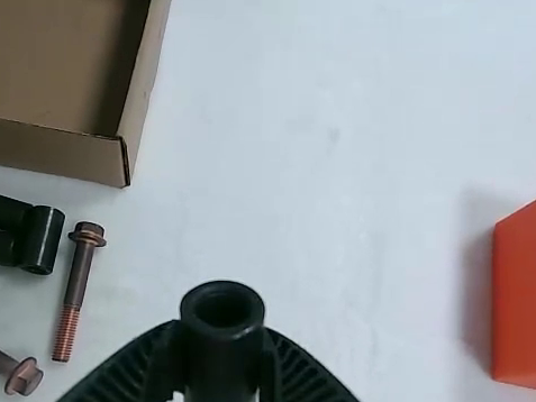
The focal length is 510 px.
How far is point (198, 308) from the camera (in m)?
0.128
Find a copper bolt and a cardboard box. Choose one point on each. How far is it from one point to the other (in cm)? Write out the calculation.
Copper bolt: pixel (87, 234), depth ≈ 26.7 cm
Cardboard box: pixel (37, 84), depth ≈ 30.7 cm
Difference across the image ≈ 10.2 cm
Depth difference = 30.7 − 26.7 = 4.0 cm
Distance = √(difference across the image² + depth difference²) = √(10.2² + 4.0²) = 11.0 cm
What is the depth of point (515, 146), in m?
0.336
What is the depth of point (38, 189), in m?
0.285
